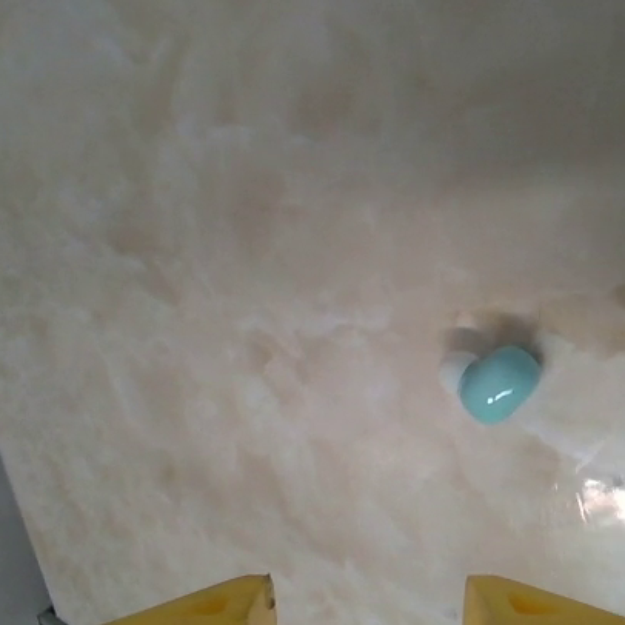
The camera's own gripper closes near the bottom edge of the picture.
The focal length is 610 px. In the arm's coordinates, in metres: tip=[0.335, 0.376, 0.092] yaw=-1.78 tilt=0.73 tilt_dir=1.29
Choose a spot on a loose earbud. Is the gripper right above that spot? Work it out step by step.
Loose earbud: pixel (497, 385)
Where the gripper would land: (581, 428)
Error right in the image ≈ -0.017 m
Error up in the image ≈ 0.010 m
Image right, in the arm's axes = (cos(yaw), sin(yaw)) = (cos(-1.78), sin(-1.78)) = (-0.208, -0.978)
Image up, in the arm's axes = (-sin(yaw), cos(yaw)) = (0.978, -0.208)
Move = error right × image right + error up × image up = -0.017 × (-0.208, -0.978) + 0.010 × (0.978, -0.208) = (0.013, 0.015) m
Goal = tip + move = (0.335, 0.376) + (0.013, 0.015) = (0.348, 0.391) m
Distance to move = √(0.013² + 0.015²) = 0.01985 m
Lined up (within 0.02 m)? 0.01985 < 0.02, so yes
